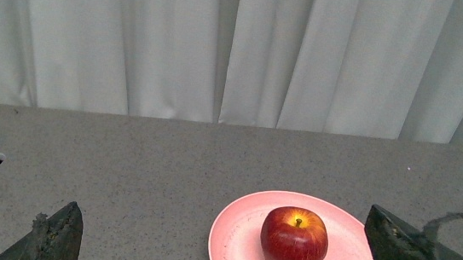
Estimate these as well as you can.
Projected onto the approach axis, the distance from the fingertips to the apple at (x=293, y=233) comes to 21 centimeters.
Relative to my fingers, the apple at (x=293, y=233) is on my right.
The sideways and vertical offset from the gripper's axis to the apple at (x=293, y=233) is 11 centimeters to the right and 20 centimeters down.
